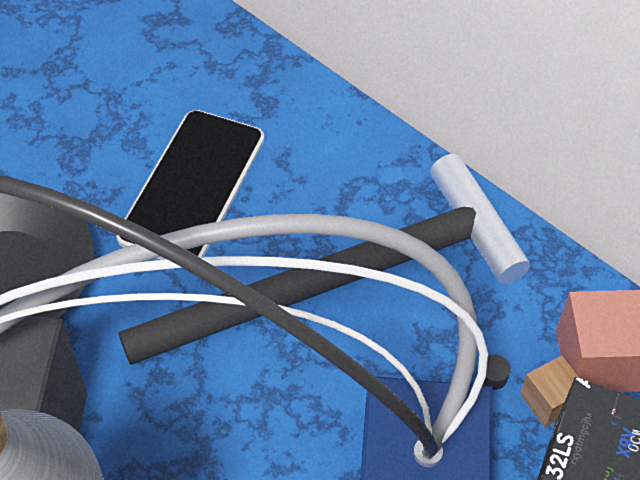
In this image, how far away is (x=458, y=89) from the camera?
4.263 feet

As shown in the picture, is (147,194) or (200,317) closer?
(200,317)

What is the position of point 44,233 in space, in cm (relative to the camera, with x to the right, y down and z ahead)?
(-20.9, -0.5, 87.0)

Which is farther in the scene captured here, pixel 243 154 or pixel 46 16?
pixel 46 16

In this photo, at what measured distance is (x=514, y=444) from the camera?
0.783 metres

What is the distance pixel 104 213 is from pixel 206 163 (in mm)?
403

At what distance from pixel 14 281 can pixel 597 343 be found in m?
0.422

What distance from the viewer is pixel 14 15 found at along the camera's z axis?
1.012 metres

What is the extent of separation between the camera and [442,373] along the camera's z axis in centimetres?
81.4

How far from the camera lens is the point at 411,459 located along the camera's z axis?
729 millimetres

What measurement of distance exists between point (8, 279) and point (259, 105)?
0.253 metres

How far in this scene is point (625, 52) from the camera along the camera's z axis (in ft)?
3.539

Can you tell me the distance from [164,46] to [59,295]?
39.8cm

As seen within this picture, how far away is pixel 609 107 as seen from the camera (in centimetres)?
114.0

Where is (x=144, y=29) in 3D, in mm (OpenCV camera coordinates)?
(-154, -184, 1004)

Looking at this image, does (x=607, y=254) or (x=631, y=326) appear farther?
(x=607, y=254)

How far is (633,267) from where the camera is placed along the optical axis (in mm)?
1271
